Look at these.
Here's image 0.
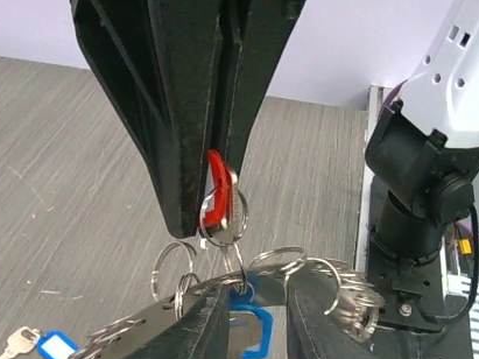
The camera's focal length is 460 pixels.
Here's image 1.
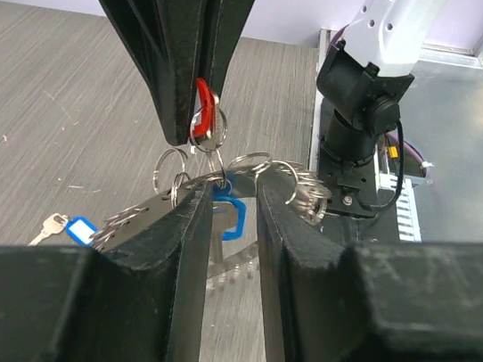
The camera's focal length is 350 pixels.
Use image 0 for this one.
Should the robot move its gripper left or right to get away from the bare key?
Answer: right
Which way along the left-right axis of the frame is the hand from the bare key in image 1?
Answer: right
